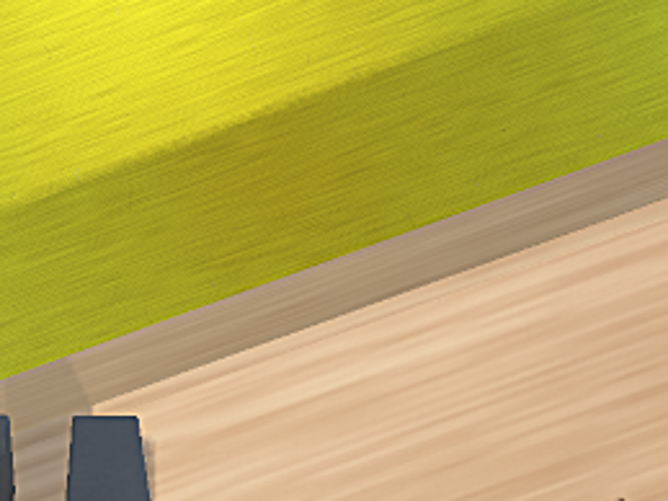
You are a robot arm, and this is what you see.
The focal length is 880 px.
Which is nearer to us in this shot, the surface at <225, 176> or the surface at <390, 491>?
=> the surface at <390, 491>
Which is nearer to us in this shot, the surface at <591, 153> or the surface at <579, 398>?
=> the surface at <579, 398>
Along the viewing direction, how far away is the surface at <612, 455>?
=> 16.5 cm
